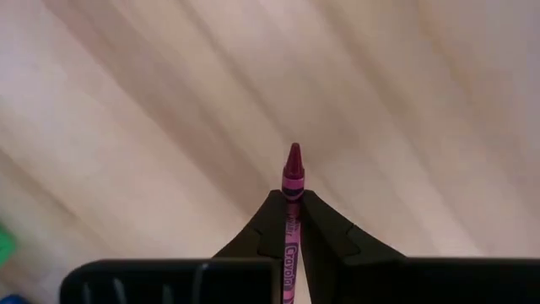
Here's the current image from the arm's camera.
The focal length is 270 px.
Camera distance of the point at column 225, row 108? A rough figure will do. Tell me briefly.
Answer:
0.12 m, roughly.
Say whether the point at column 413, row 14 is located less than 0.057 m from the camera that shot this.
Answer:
no
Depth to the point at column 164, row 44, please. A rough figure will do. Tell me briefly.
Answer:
0.11 m, roughly.
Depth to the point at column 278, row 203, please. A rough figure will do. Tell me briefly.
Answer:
That's 0.09 m.
